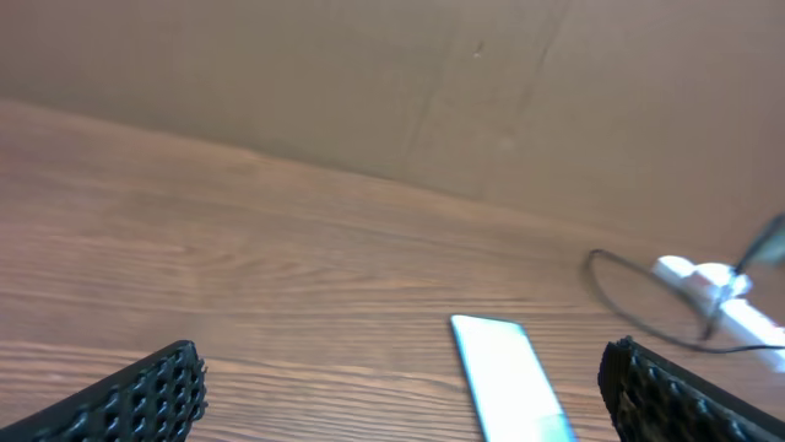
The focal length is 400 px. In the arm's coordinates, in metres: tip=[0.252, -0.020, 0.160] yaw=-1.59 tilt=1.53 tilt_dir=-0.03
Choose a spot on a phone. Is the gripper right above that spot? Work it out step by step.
Phone: at (521, 415)
Going straight down, the gripper lands: below the picture
Gap right in the picture ~ 0.157 m
Gap up in the picture ~ 0.129 m
Picture right, in the arm's axes = (cos(yaw), sin(yaw)) = (cos(-1.59), sin(-1.59)) = (-0.019, -1.000)
Picture up, in the arm's axes = (-sin(yaw), cos(yaw)) = (1.000, -0.019)
Move = gap right * picture right + gap up * picture up = 0.157 * (-0.019, -1.000) + 0.129 * (1.000, -0.019) = (0.126, -0.159) m
New position = tip + move = (0.252, -0.020) + (0.126, -0.159) = (0.378, -0.179) m
Distance to move = sqrt(0.126**2 + (-0.159)**2) = 0.203 m
Lined up (within 0.02 m)? 0.203 >= 0.02, so no
